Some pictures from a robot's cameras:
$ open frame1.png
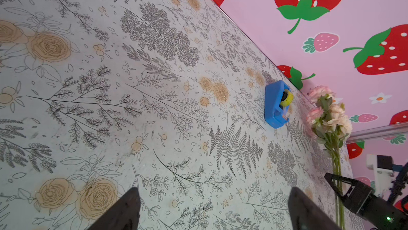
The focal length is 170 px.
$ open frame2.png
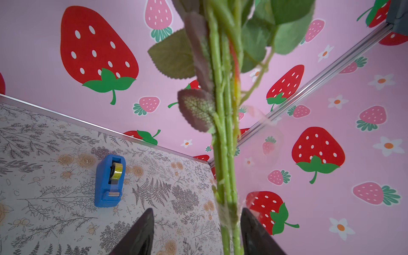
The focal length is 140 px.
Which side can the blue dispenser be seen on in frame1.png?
Right

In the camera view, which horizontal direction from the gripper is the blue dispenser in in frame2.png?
Left

